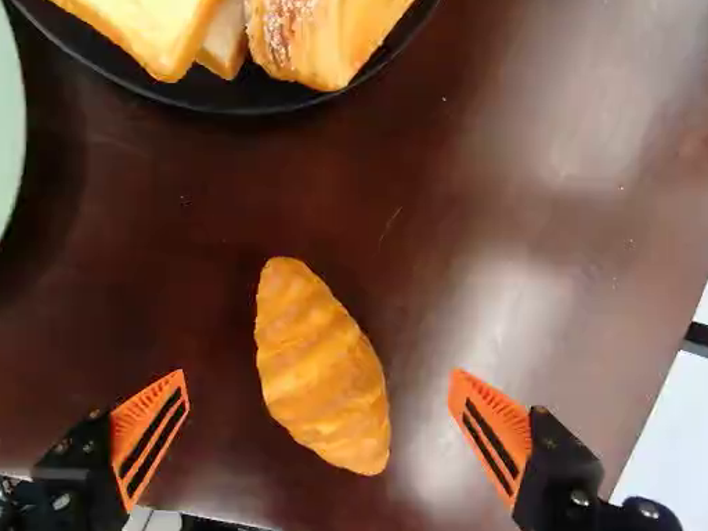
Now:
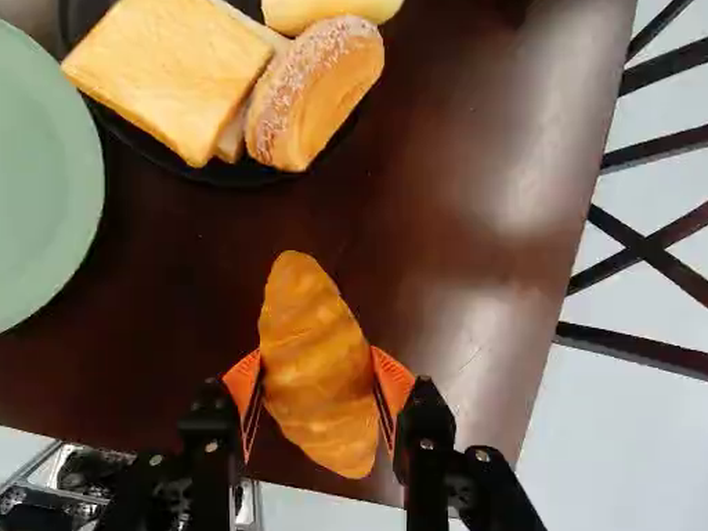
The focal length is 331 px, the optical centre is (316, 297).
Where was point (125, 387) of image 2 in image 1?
[81, 413]
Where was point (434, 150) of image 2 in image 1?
[545, 64]
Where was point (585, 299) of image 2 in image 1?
hidden
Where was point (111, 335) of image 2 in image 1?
[56, 342]
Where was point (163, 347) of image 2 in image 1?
[132, 360]
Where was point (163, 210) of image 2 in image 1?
[123, 155]
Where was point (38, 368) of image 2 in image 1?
out of view
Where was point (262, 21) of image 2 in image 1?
out of view
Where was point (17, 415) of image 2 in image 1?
out of view
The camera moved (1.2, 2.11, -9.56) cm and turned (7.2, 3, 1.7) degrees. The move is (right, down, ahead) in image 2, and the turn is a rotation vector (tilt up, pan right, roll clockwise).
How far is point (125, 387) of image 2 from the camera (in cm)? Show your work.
Match in image 1: (81, 413)
Lens distortion: small
Corrected for the turn = (81, 413) rotated by (-7.2, -3, -1.7) degrees = (44, 476)
Parallax in y = 476 - 387 = 89 px
Pixels from centre = 476 - 297 = 179 px
Depth = (focal length * move down - pixels from centre * move ahead) / parallax = (331 * 2.11 - 179 * (-9.56)) / 89 = (698.41 - (-1711.24)) / 89 = 2409.65 / 89 = 27.1 cm
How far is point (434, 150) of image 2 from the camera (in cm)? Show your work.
Match in image 1: (545, 64)
Lens distortion: small
Corrected for the turn = (545, 64) rotated by (-7.2, -3, -1.7) degrees = (499, 122)
Parallax in x = 499 - 434 = 65 px
Pixels from centre = 499 - 316 = 183 px
Depth = (focal length * move right - pixels from centre * move ahead) / parallax = (331 * 1.2 - 183 * (-9.56)) / 65 = (397.2 - (-1749.48)) / 65 = 2146.68 / 65 = 33.0 cm
